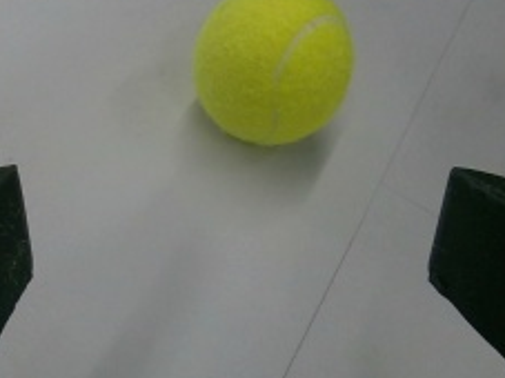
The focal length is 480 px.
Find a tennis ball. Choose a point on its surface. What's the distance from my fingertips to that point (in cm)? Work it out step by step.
Where the fingertips would meet: at (221, 212), depth ≈ 10.8 cm
Tennis ball: at (274, 52), depth ≈ 17.5 cm
Forward = object depth − fingertip depth = 17.5 − 10.8 = 6.7 cm
Right of the fingertips ≈ 2.2 cm
Down from the fingertips ≈ -6.1 cm
Total distance = √(forward² + right² + down²) = √(6.7² + 2.2² + (-6.1)²) = 9.3 cm
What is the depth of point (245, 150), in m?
0.224
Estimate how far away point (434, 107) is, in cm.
26.3
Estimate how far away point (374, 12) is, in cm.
29.7
